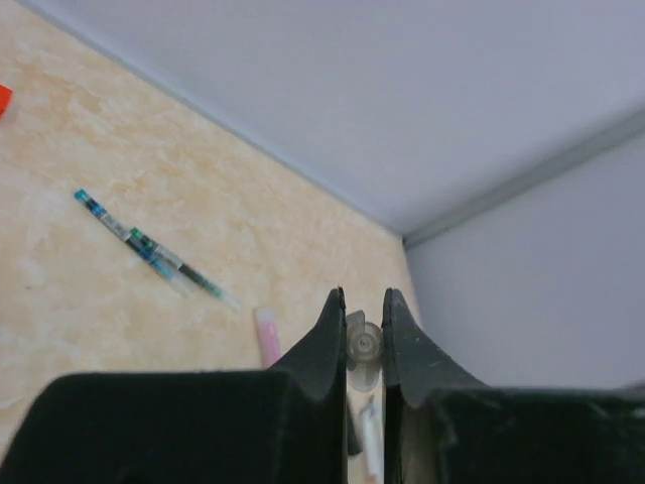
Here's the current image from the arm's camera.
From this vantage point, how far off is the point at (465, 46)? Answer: Around 59.3 cm
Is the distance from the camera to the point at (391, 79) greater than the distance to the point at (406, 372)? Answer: Yes
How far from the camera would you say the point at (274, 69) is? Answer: Around 59.8 cm
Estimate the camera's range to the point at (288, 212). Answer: Around 67.7 cm
